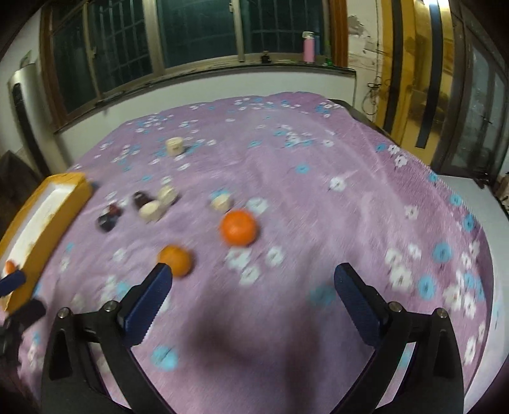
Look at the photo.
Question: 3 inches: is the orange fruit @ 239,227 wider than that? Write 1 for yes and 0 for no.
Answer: 0

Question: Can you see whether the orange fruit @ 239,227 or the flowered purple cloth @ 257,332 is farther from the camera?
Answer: I'd go with the orange fruit.

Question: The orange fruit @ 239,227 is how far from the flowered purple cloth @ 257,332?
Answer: About 3.5 inches.

